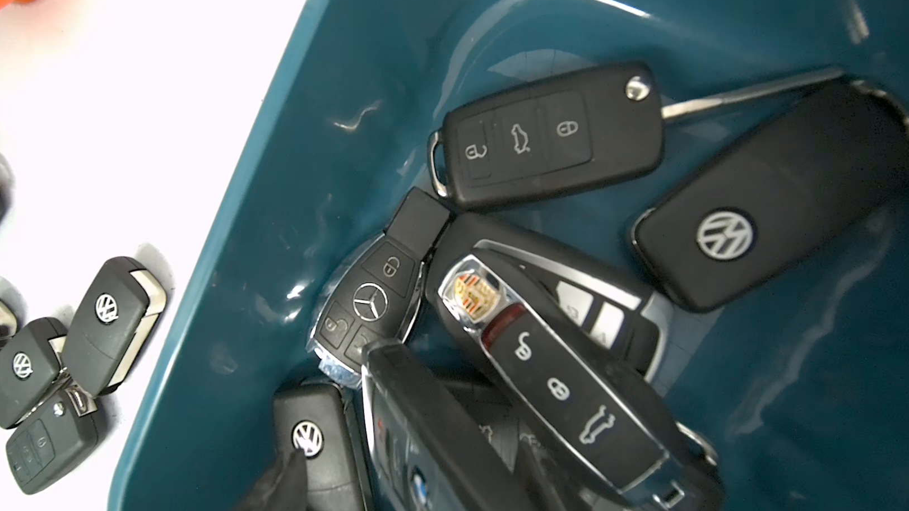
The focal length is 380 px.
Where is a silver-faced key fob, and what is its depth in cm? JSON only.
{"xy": [123, 303], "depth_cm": 17.2}
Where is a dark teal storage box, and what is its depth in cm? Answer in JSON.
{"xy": [451, 9], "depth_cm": 12.5}
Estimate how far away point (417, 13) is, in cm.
11.3
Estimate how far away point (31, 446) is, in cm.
19.3
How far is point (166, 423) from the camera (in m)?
0.108
